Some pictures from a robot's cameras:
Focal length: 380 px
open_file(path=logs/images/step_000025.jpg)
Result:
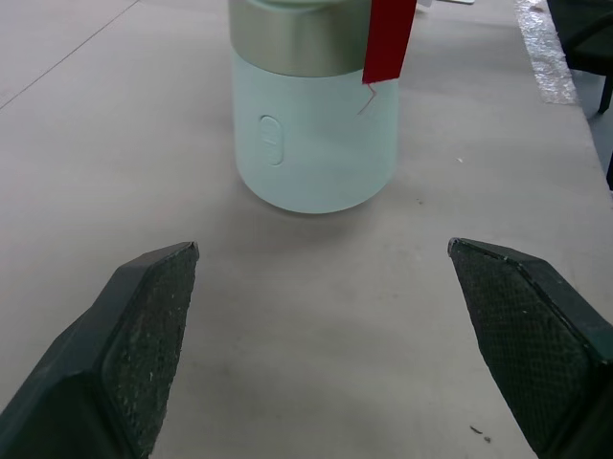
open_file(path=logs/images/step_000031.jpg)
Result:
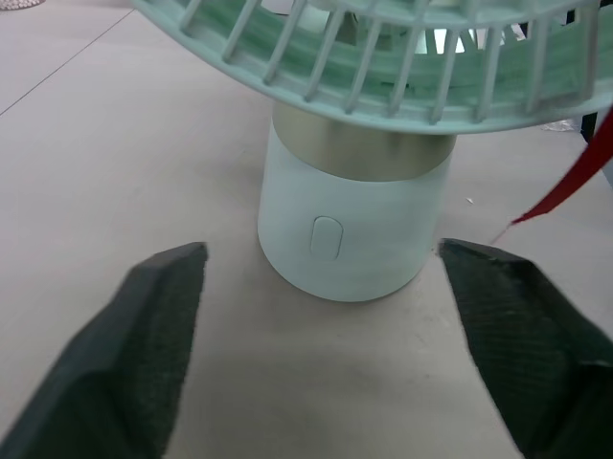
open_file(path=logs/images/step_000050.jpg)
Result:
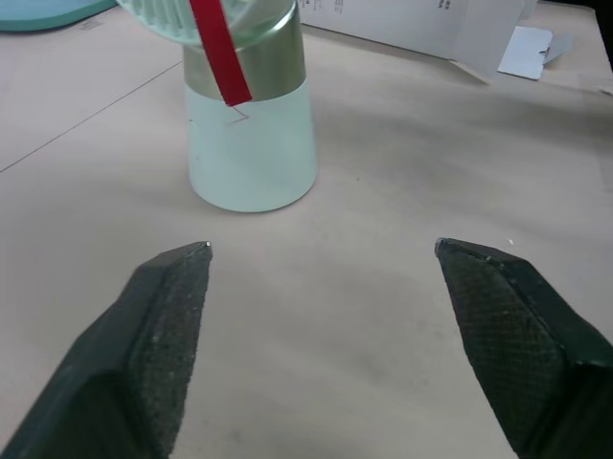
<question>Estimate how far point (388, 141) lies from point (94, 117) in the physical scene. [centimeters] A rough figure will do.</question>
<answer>22 centimetres.</answer>
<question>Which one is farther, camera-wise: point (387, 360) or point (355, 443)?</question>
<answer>Point (387, 360).</answer>
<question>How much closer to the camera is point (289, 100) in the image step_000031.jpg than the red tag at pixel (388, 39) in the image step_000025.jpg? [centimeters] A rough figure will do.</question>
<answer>5 centimetres.</answer>
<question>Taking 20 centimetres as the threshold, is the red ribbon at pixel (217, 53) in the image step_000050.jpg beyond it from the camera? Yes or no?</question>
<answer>No.</answer>
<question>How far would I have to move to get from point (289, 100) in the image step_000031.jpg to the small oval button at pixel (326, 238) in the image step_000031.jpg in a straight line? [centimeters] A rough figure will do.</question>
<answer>6 centimetres.</answer>
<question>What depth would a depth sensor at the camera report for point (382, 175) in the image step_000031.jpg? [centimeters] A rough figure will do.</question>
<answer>12 centimetres.</answer>
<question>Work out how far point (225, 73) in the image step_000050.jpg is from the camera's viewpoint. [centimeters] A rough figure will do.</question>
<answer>14 centimetres.</answer>
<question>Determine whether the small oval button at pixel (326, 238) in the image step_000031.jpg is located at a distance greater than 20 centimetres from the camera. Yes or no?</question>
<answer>No.</answer>
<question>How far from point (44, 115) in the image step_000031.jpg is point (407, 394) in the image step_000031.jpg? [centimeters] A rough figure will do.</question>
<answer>27 centimetres.</answer>
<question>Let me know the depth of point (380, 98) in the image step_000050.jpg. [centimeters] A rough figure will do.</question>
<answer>32 centimetres.</answer>
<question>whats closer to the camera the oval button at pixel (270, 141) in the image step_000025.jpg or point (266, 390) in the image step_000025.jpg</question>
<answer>Point (266, 390) in the image step_000025.jpg.</answer>
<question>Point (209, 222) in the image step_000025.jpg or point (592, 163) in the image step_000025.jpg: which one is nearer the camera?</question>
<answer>Point (209, 222) in the image step_000025.jpg.</answer>
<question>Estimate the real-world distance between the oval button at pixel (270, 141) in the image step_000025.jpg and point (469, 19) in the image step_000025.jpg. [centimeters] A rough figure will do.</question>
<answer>30 centimetres.</answer>
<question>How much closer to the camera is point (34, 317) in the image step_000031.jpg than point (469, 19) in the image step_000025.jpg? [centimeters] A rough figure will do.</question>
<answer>20 centimetres.</answer>
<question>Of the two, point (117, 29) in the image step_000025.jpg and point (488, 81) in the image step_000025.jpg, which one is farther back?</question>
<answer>Point (117, 29) in the image step_000025.jpg.</answer>
